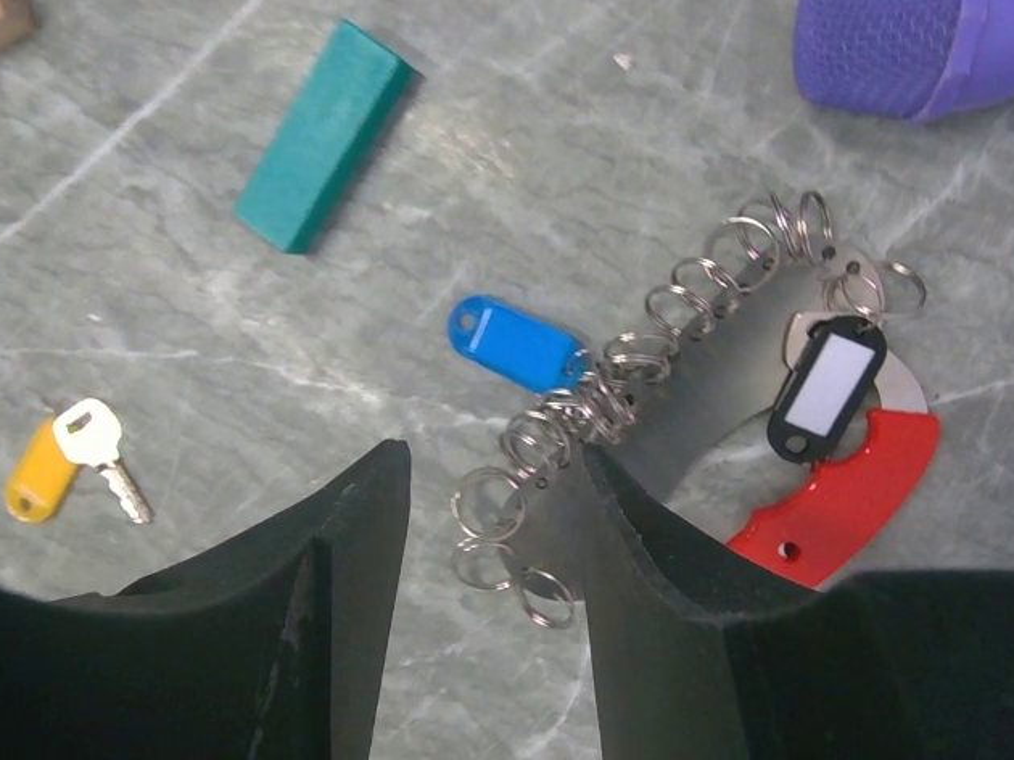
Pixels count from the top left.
- Which is the shorter object by length in real life, the teal block at column 353, row 90 or the blue key tag?
- the blue key tag
- Toward which side of the frame must the teal block at column 353, row 90 be moved to get to the yellow-tagged key? Say left or right.
- left
- In the photo, does the blue key tag lie right or left of the yellow-tagged key?
- right
- To get to the blue key tag, what vertical direction in the photo does the teal block at column 353, row 90 need to move in?
- down
- The teal block at column 353, row 90 remains still. In the picture, must the yellow-tagged key travel down or up to get to it?
- up
